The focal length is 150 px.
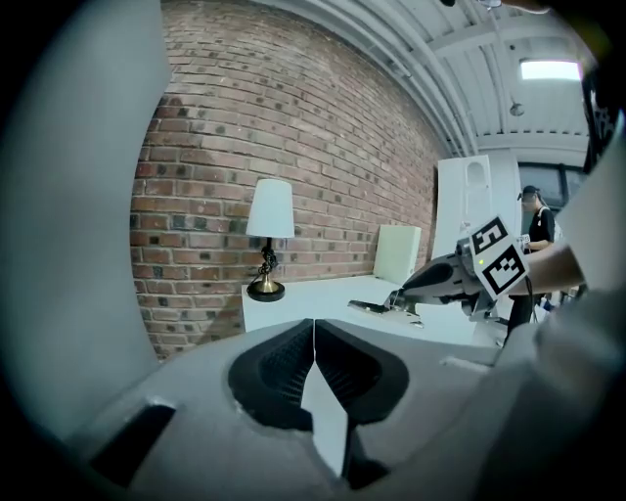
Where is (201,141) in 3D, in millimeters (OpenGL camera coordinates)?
(-390, 373, -379)

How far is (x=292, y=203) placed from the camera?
1.934 feet

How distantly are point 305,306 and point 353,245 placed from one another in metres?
0.466

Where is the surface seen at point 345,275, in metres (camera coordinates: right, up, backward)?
(0.182, -0.156, -0.802)

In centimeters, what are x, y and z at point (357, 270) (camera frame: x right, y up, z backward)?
(26.1, -13.6, -84.2)

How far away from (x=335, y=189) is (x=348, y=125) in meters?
0.391

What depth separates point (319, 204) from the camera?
0.650 metres

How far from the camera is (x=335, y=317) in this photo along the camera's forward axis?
40.8 centimetres

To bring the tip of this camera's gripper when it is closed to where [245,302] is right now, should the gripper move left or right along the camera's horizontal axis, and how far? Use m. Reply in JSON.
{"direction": "left", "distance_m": 0.214}

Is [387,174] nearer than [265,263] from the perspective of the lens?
No

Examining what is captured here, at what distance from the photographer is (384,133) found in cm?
80.2

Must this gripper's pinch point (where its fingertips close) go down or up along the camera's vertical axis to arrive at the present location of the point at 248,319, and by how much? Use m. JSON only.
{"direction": "down", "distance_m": 0.132}

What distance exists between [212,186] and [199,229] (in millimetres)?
157

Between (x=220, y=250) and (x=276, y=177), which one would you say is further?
(x=276, y=177)

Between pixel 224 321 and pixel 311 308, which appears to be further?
pixel 224 321

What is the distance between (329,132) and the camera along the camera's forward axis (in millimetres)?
610

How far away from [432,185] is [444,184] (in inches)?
5.04

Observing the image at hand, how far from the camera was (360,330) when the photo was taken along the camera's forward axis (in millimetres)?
79

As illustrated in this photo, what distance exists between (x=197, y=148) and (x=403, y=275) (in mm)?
1067

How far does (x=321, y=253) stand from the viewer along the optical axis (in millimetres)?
698

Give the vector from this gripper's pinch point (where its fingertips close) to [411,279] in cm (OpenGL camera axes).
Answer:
(16.4, -0.3, -11.9)

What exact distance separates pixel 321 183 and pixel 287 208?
284mm

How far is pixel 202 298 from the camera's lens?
1.547 ft

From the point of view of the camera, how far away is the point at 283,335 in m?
0.076

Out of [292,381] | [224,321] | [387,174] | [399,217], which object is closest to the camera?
[292,381]

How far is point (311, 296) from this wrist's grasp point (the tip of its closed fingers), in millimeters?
443

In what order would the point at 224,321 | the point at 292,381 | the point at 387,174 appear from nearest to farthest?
the point at 292,381 → the point at 224,321 → the point at 387,174
